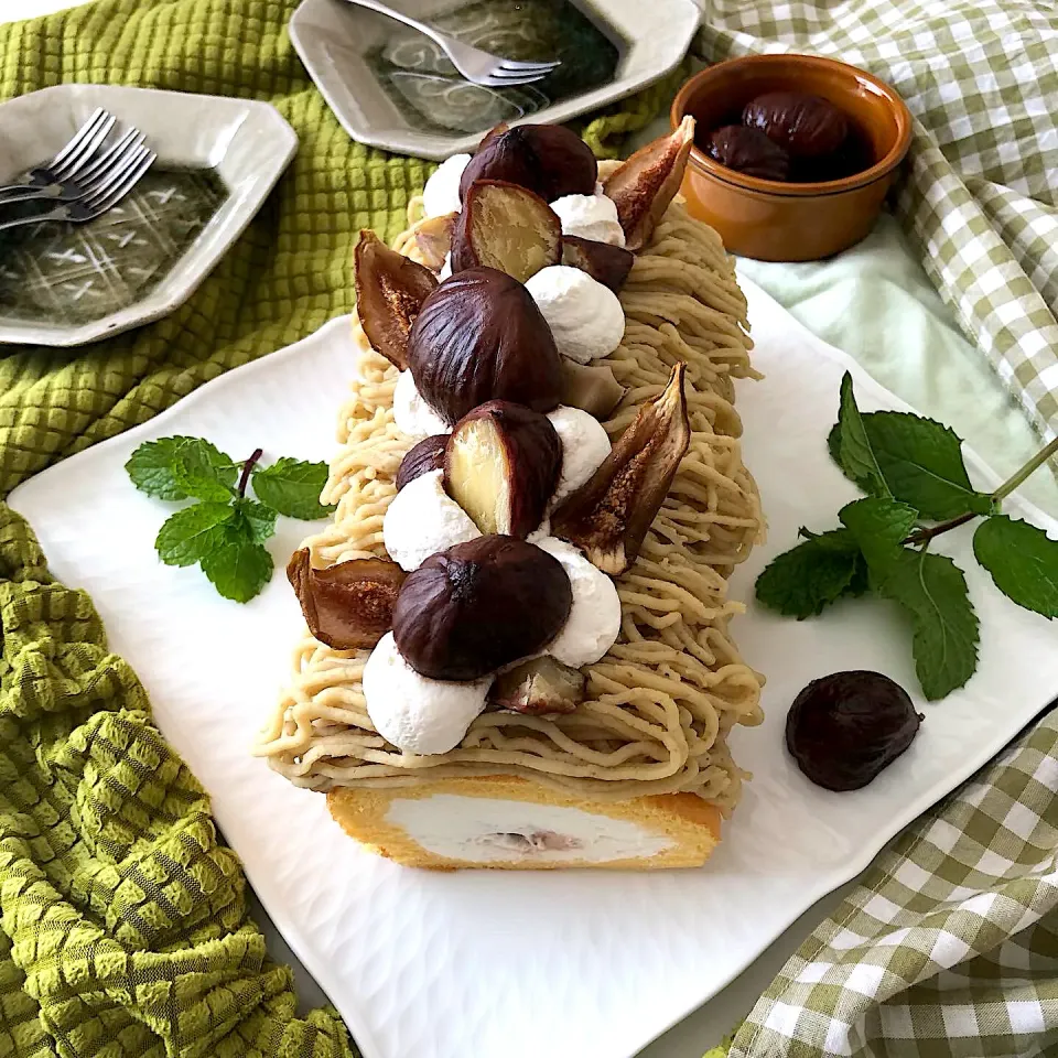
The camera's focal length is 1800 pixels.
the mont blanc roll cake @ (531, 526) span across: 103mm
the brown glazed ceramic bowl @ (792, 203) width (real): 73mm
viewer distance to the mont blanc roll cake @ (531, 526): 420mm
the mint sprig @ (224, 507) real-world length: 60mm
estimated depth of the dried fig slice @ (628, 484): 430mm
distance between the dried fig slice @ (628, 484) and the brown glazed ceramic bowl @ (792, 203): 183mm
